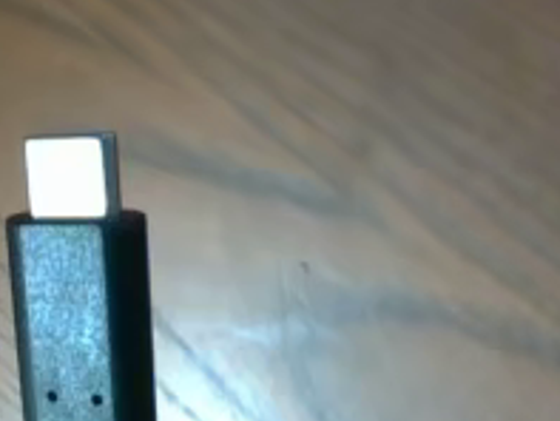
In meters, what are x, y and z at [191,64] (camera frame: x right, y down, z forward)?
(-0.030, -0.048, 0.313)

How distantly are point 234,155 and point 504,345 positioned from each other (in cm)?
10.1

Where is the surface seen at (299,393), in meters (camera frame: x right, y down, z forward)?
(0.006, 0.059, 0.300)

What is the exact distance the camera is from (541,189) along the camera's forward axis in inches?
11.18

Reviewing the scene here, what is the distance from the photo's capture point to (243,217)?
307mm

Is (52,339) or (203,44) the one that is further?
(203,44)

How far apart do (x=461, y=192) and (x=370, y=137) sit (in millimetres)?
31

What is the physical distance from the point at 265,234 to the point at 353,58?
0.197ft

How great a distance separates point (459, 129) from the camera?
29.0 cm

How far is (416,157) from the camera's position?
0.962ft

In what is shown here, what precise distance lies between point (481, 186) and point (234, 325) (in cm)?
8.6

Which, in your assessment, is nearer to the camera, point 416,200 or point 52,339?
point 52,339

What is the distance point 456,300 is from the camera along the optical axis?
0.289 meters

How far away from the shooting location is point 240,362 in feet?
1.002

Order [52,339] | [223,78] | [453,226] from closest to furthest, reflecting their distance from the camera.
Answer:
[52,339] < [453,226] < [223,78]

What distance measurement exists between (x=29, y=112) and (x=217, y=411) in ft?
0.414

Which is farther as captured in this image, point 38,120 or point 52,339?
point 38,120

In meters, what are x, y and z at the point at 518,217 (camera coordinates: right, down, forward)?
(0.066, 0.003, 0.285)

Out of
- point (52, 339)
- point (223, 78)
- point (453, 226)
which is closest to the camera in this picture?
point (52, 339)

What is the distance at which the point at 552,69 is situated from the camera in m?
0.284

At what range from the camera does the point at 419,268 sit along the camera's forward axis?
0.957 feet

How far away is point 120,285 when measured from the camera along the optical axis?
0.270 feet

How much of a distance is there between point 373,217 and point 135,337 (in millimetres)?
216
